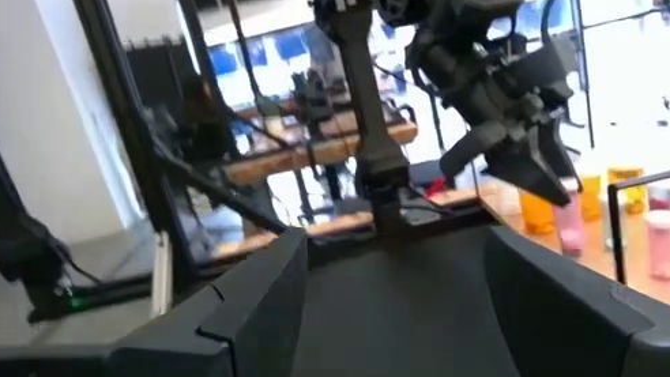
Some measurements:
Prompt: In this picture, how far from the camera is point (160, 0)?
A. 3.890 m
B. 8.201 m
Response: A

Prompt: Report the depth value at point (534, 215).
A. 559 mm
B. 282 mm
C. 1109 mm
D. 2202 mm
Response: A

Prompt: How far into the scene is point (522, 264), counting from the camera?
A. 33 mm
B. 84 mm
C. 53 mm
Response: B

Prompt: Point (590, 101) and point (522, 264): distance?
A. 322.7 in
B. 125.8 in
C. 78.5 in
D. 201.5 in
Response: D

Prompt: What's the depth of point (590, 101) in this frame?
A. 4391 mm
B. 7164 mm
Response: A

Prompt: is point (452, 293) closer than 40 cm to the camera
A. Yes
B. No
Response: B

